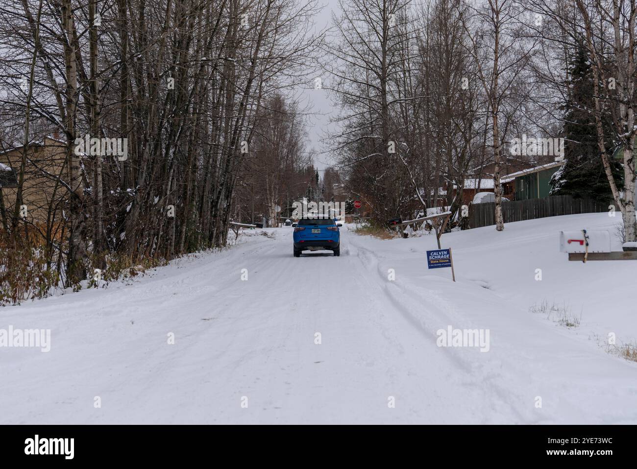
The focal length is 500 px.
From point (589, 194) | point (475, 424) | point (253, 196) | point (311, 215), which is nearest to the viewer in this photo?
point (475, 424)

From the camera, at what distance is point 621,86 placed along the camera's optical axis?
37.8 ft

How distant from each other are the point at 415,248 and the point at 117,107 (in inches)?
523

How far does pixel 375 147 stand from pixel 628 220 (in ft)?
67.8

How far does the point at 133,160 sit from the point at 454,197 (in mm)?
17186

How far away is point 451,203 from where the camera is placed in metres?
28.1

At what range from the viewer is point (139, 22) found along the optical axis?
13.1 meters

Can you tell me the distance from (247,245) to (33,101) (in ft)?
58.8

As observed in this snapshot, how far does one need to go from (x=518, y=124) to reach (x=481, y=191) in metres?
45.4

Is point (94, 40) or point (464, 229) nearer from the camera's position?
point (94, 40)

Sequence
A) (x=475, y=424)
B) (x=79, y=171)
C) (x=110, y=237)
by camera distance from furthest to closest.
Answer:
1. (x=110, y=237)
2. (x=79, y=171)
3. (x=475, y=424)

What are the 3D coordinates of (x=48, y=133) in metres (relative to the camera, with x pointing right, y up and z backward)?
(-5.81, 2.17, -10.80)

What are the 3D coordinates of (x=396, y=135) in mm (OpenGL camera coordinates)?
(4039, 5173, -26125)

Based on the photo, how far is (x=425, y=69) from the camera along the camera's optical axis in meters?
27.0

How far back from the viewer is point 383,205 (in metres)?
35.6

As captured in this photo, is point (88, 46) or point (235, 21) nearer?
point (88, 46)

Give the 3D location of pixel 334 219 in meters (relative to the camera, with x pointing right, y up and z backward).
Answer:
(0.67, 0.62, -20.59)

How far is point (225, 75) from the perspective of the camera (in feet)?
56.3

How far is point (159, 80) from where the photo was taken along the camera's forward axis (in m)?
13.7

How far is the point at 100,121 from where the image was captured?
38.7 feet

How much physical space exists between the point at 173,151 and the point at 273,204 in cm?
4196

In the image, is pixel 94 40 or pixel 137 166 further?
pixel 137 166
